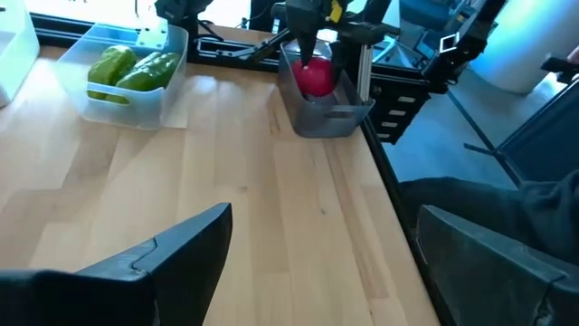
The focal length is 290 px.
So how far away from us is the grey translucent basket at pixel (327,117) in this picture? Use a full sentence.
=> Looking through the camera, the grey translucent basket at pixel (327,117) is about 49.8cm away.
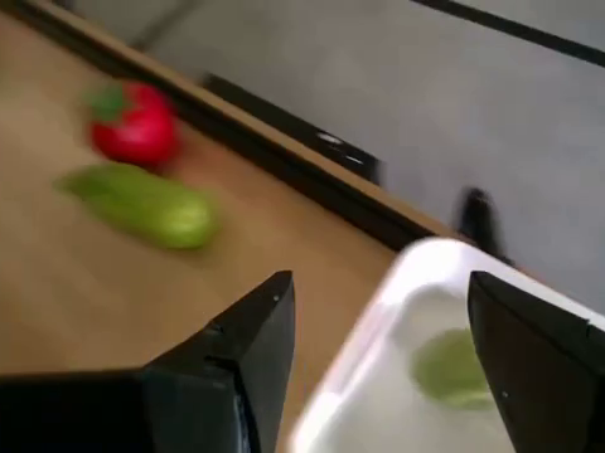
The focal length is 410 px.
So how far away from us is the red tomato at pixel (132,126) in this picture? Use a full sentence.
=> Looking through the camera, the red tomato at pixel (132,126) is about 30.8cm away.
